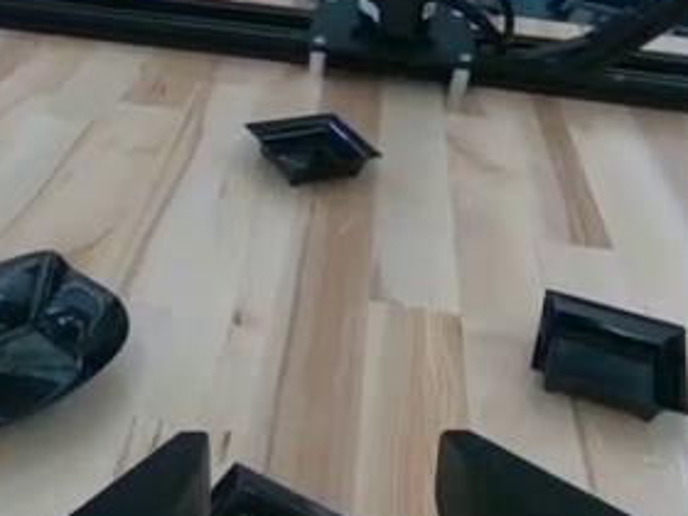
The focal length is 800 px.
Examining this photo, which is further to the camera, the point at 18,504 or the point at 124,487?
the point at 18,504

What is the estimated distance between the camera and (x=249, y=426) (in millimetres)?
307

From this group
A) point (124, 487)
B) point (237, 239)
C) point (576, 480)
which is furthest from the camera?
point (237, 239)

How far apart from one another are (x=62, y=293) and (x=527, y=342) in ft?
0.685

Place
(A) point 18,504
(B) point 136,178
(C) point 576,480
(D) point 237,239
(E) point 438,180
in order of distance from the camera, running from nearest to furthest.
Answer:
1. (A) point 18,504
2. (C) point 576,480
3. (D) point 237,239
4. (B) point 136,178
5. (E) point 438,180

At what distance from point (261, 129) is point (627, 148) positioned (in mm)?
253

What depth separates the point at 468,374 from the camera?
35.2 centimetres

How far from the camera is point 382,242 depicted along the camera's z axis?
0.433m

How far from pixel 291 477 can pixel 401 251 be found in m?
0.170

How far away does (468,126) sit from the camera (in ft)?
1.878

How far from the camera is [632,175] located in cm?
53.8

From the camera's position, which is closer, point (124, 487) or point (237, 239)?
point (124, 487)

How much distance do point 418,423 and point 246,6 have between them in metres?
0.470

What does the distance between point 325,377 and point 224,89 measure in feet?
0.994

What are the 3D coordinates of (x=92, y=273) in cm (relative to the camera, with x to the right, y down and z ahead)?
(-12.2, 0.8, 37.5)

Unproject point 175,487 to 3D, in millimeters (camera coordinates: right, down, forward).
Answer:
(-18, 25, 82)

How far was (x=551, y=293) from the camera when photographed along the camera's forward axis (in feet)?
1.257

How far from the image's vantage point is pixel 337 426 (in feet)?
1.031

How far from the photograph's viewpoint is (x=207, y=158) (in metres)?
0.487

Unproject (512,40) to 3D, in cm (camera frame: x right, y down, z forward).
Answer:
(13.0, -17.0, 66.7)

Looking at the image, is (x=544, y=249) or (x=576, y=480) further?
(x=544, y=249)

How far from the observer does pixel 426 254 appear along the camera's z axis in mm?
429

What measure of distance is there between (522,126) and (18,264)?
14.97 inches
